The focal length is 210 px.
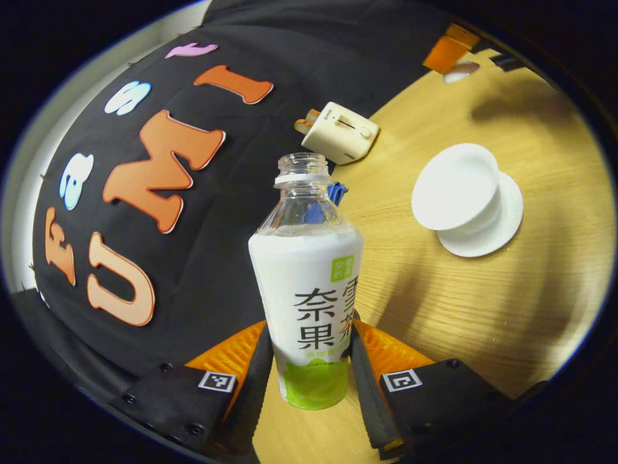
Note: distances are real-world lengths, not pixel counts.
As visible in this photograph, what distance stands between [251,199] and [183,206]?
20.3cm

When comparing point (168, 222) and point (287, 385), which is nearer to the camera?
point (287, 385)

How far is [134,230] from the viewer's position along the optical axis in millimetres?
441

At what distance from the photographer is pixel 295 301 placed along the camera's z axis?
83 mm

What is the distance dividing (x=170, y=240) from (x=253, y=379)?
0.56 metres

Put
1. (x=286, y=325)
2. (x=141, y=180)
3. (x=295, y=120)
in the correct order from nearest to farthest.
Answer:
(x=286, y=325), (x=141, y=180), (x=295, y=120)

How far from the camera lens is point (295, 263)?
0.08 meters

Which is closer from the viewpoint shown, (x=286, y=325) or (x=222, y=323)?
(x=286, y=325)

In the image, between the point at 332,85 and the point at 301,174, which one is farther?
the point at 332,85

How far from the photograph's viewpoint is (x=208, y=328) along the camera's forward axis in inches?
20.45

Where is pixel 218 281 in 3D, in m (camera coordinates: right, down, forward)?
(-0.263, 0.164, 0.542)

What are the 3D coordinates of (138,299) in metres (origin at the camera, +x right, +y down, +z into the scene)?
(-0.522, 0.229, 0.433)

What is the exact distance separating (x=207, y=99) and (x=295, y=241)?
736mm

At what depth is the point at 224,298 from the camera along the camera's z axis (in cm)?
54.7

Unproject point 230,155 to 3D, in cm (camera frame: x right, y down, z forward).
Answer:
(-23.6, -26.2, 54.8)

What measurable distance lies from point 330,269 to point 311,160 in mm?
56

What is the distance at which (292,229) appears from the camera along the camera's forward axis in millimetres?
84

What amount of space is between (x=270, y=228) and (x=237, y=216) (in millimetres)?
516

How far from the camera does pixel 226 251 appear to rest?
1.815 feet

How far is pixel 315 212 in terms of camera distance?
89 mm

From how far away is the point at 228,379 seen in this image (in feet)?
0.18

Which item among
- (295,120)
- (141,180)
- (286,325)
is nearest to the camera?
(286,325)

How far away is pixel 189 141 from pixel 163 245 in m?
0.36
